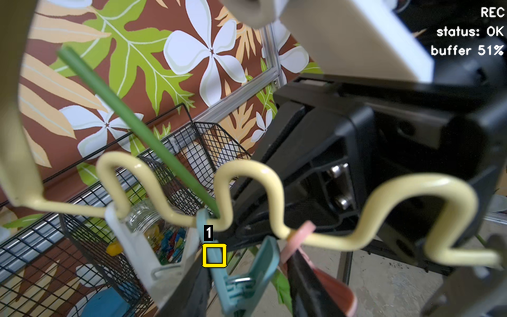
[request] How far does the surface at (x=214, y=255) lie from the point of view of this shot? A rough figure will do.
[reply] 3 inches
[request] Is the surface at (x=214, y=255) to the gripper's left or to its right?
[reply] left
